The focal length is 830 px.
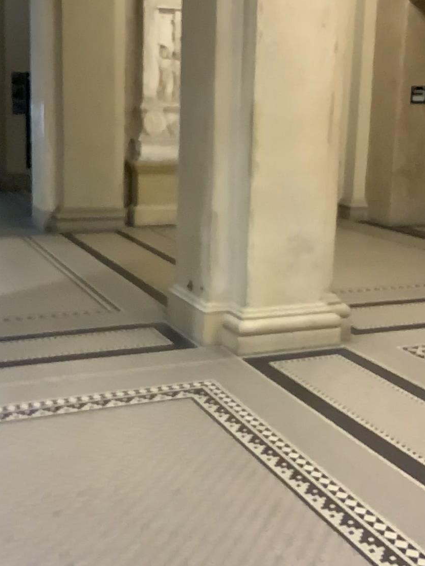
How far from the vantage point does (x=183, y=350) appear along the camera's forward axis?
495cm

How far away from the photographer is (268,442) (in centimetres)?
373

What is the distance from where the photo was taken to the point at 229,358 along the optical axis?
485 centimetres

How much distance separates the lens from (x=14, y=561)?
274cm

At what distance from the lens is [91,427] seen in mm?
3842

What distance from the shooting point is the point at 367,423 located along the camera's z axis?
396 cm

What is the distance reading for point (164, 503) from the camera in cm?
315

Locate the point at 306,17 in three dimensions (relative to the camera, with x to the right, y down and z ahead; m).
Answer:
(0.55, -1.57, 4.81)

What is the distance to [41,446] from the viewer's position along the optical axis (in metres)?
3.62

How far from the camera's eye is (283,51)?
4.85 metres

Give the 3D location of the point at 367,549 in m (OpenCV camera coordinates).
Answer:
(0.53, 0.91, 2.88)
